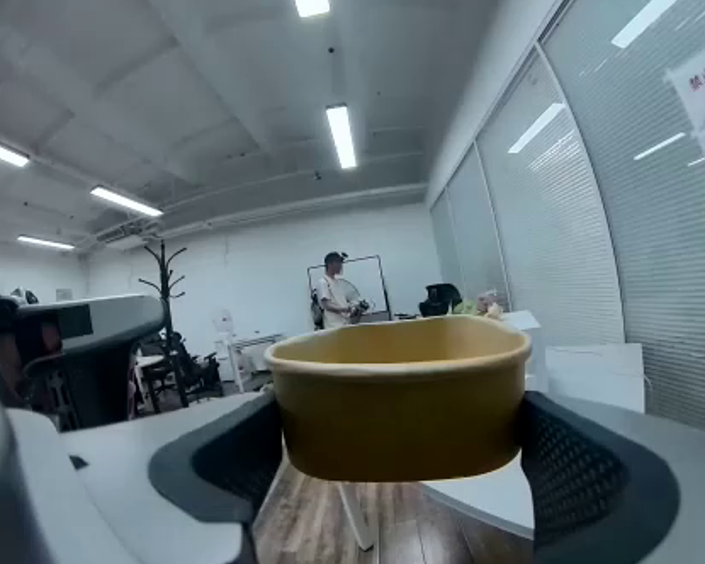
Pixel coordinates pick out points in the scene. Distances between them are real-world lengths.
Now find how far pixel (228, 213) is from pixel (299, 301). Roughly 7.4ft.
What's the z-distance of pixel (243, 101) from the camera? About 9.9ft.
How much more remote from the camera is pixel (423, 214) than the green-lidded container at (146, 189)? I can't see the green-lidded container here.
Check whether the camera can see a tan rectangular food container. (Y/N) Y
